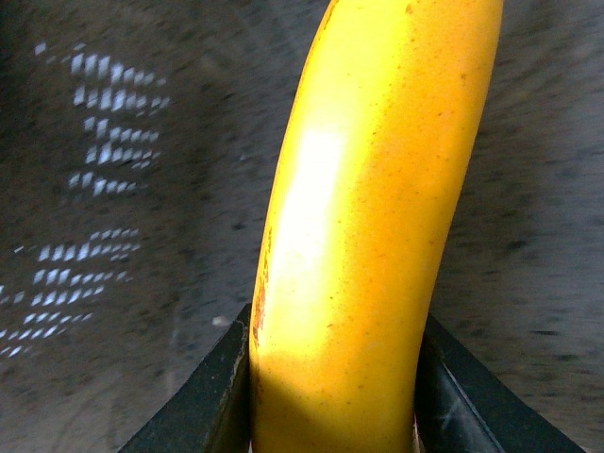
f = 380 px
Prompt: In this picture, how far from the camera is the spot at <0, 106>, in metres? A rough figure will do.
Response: 0.12 metres

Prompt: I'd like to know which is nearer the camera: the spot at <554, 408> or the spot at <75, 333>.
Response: the spot at <554, 408>

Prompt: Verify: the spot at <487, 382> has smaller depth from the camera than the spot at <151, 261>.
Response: yes

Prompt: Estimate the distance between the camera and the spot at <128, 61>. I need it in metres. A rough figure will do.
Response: 0.11 metres

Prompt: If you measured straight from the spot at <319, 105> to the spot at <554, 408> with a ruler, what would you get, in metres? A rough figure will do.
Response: 0.10 metres

